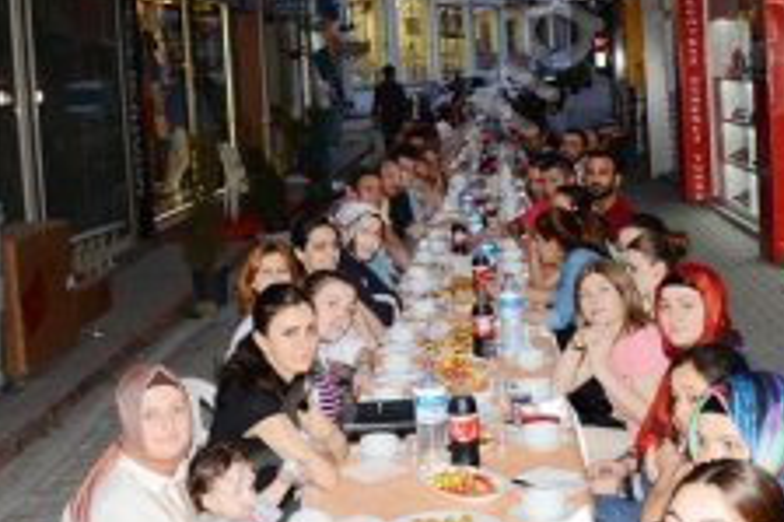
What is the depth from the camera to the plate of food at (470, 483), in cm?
465.6
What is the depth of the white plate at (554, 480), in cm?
473.8
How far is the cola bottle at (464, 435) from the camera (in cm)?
495.3
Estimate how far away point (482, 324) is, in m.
6.852
